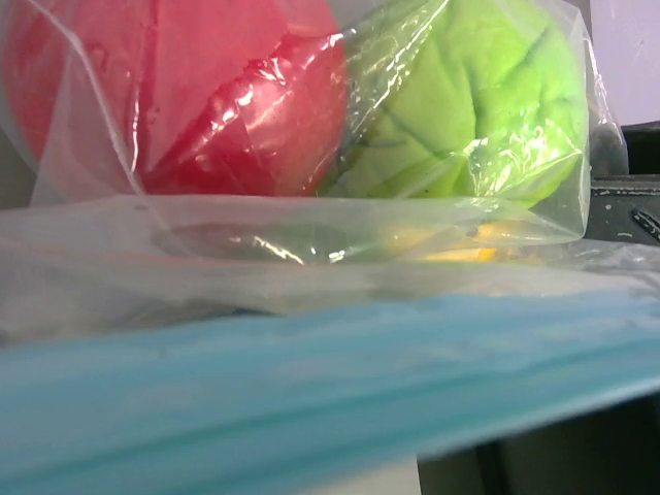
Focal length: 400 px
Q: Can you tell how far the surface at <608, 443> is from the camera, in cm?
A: Approximately 3.2cm.
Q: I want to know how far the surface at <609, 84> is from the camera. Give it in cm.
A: It's roughly 45.2cm from the lens.
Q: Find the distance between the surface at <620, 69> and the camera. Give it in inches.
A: 17.3in.
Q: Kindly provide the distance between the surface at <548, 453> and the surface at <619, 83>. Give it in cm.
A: Approximately 55.3cm.
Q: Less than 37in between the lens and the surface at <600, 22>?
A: Yes
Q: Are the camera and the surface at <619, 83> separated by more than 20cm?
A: Yes
